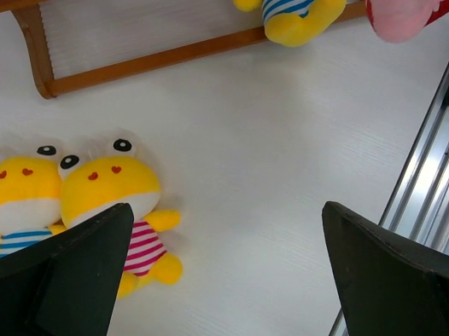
<question>fingertips—the blue-striped toy at [13, 202] distance? Tell me briefly.</question>
<answer>The straight-line distance between the gripper tips and the blue-striped toy at [13, 202] is 342 mm.</answer>
<question>fingertips—the blue-striped shirt at [11, 242] distance? Tell me briefly.</question>
<answer>The straight-line distance between the gripper tips and the blue-striped shirt at [11, 242] is 364 mm.</answer>
<question>fingertips—the pink-striped shirt at [146, 249] distance? Tell me briefly.</question>
<answer>The straight-line distance between the gripper tips and the pink-striped shirt at [146, 249] is 281 mm.</answer>
